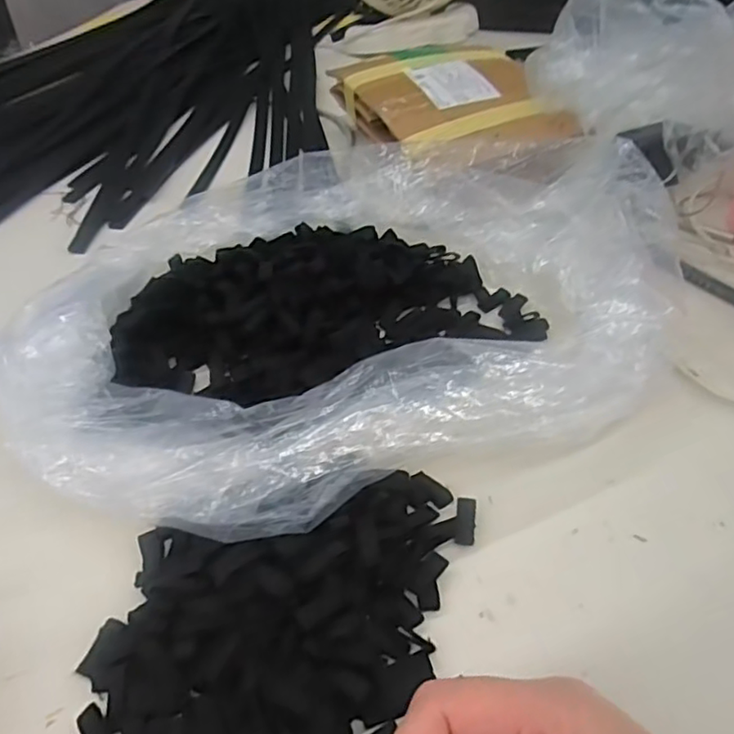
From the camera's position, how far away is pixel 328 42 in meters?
0.971

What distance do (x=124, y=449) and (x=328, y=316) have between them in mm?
160

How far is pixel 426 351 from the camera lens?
334mm

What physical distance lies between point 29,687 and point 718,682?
0.990 ft

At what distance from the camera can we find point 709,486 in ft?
1.105

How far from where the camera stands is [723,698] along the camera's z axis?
0.866 feet

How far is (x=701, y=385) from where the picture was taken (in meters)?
0.390

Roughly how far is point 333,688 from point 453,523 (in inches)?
4.18

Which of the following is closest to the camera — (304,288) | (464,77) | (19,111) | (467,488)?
(467,488)

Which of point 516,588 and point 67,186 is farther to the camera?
point 67,186

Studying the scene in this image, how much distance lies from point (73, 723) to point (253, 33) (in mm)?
937

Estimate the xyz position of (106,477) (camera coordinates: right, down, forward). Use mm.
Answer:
(-137, 58, 326)

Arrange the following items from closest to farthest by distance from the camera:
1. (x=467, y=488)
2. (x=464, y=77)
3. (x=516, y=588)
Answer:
(x=516, y=588), (x=467, y=488), (x=464, y=77)

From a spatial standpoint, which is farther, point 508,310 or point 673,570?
point 508,310

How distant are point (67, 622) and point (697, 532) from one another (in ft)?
1.043

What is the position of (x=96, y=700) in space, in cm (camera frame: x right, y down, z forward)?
(-11.6, 14.3, 26.6)

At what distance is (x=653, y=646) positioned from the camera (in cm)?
28.2

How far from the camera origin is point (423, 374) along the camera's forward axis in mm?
320

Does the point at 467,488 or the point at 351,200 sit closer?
the point at 467,488

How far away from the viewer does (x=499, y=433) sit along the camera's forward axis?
0.314 m

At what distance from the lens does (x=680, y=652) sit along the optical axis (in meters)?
0.279

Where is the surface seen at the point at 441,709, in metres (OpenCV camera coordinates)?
(0.021, 0.094, 0.170)

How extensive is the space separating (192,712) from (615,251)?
0.379 metres
